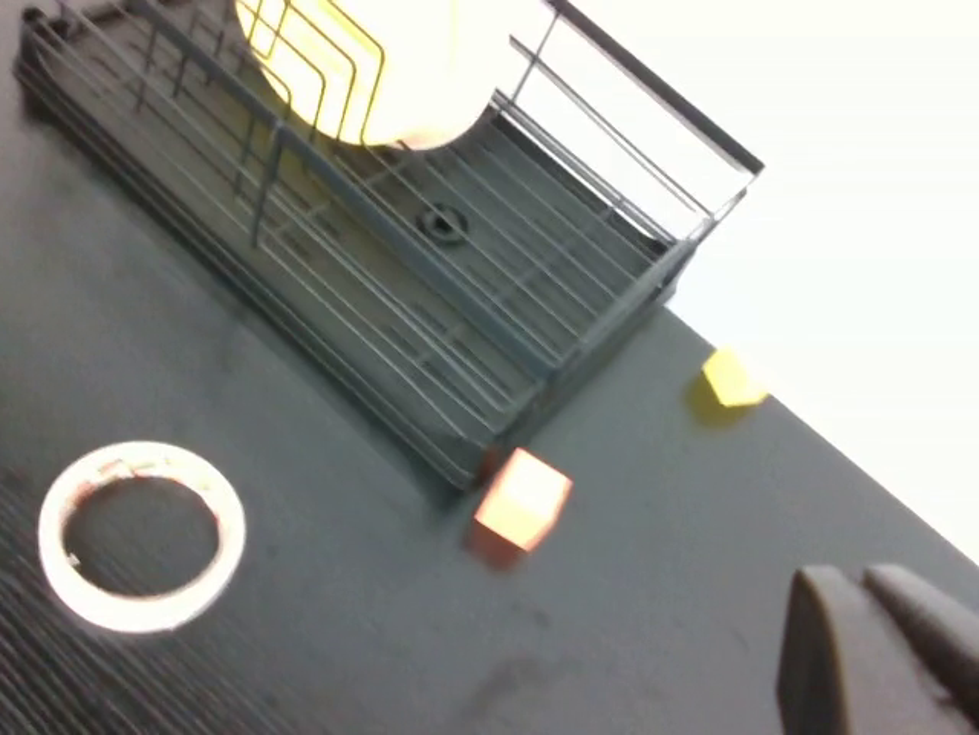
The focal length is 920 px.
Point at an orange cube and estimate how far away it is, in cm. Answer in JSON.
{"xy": [522, 506], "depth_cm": 52.9}
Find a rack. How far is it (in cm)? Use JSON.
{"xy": [522, 267], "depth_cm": 67.9}
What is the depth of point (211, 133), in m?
0.619
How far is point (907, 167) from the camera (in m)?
0.592
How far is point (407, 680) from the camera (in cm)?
48.5
